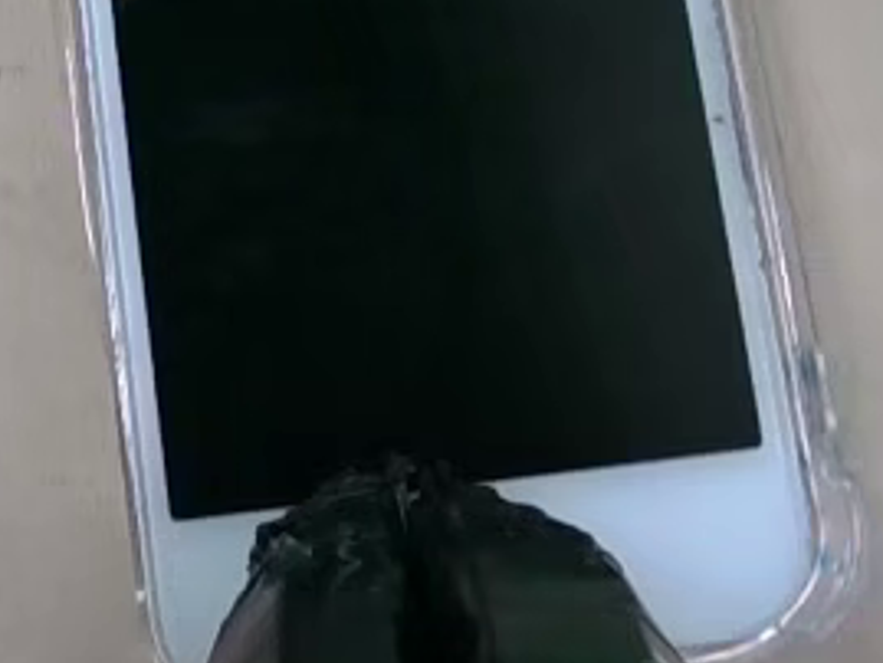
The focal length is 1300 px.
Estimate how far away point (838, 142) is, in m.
0.121
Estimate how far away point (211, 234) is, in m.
0.113
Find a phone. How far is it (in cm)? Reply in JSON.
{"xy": [434, 201], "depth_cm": 11.2}
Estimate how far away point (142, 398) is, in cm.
11.1
